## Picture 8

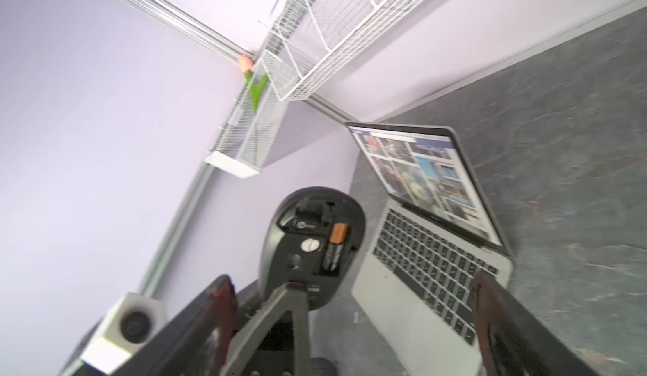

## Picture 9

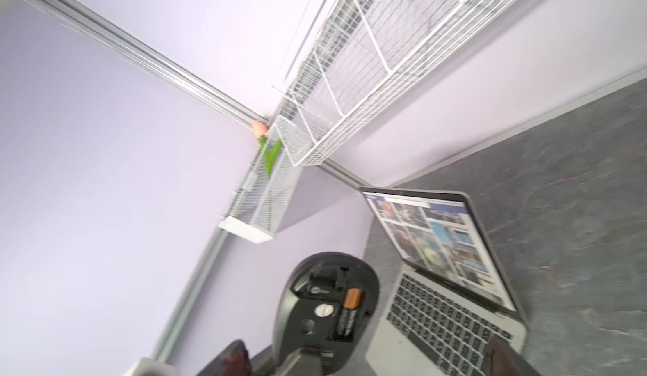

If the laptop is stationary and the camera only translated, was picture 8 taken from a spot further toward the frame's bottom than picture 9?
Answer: yes
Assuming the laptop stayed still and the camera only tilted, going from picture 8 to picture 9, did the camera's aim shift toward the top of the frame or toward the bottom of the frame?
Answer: toward the top of the frame
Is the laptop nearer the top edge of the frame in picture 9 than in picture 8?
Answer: no
